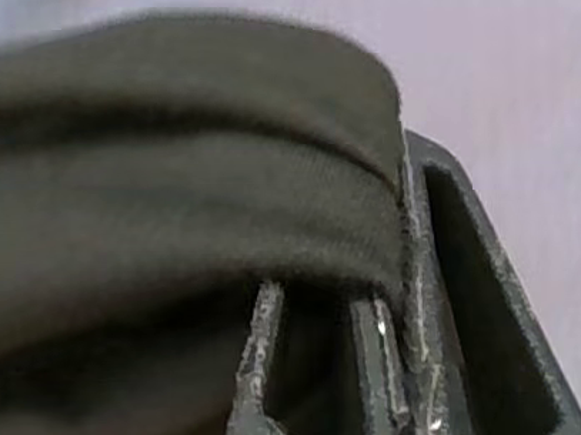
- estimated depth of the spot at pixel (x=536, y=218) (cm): 25.1
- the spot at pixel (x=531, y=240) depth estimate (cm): 25.1
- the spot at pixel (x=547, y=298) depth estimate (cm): 25.2
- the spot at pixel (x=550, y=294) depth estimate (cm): 25.2
